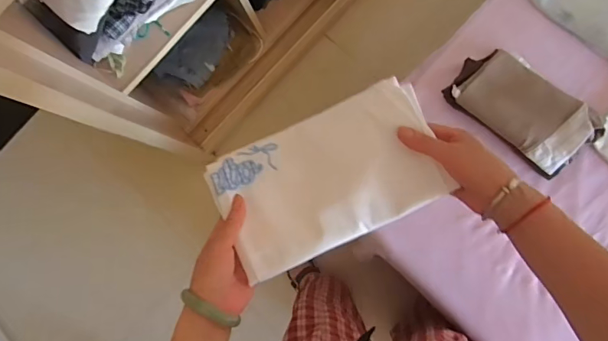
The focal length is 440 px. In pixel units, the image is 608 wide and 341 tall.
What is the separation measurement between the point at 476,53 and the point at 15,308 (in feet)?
5.157

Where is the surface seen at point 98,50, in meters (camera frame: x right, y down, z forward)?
(-0.443, -0.258, 0.939)

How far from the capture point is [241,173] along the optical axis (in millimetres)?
490

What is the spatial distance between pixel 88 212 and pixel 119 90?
699 millimetres

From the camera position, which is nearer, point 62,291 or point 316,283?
point 316,283

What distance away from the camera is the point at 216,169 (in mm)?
491

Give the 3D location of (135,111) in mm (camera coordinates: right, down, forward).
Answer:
(-404, -143, 1049)

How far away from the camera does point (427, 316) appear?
3.573 feet

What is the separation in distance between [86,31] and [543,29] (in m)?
0.907

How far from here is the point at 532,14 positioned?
87.0 centimetres

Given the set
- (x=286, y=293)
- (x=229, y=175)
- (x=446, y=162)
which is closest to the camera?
(x=446, y=162)

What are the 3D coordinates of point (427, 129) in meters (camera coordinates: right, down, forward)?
(0.131, -0.043, 0.462)

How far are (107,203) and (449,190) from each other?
132.7cm

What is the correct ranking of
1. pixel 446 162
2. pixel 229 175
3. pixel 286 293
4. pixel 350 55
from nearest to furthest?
pixel 446 162 → pixel 229 175 → pixel 286 293 → pixel 350 55

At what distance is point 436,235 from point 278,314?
1.954 feet

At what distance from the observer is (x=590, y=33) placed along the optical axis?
0.837 m

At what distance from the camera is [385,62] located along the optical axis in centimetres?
137.3

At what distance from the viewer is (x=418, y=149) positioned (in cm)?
45.5

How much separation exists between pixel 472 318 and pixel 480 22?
602 mm

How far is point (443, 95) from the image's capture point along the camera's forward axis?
87.6cm

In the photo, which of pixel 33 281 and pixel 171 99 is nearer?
pixel 171 99

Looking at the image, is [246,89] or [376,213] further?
[246,89]

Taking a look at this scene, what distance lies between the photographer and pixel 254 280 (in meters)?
0.466
